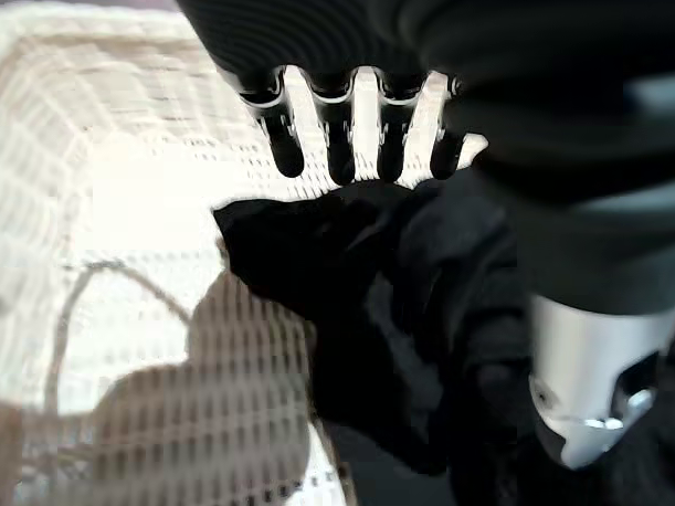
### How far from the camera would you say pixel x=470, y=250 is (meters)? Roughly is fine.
roughly 0.19 m

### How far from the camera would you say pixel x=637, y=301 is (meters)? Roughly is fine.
roughly 0.06 m

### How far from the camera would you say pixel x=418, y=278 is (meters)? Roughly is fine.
roughly 0.19 m

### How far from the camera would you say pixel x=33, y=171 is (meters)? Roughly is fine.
roughly 0.18 m

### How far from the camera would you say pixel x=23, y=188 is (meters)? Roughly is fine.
roughly 0.17 m

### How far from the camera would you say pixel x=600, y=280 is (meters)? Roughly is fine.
roughly 0.06 m

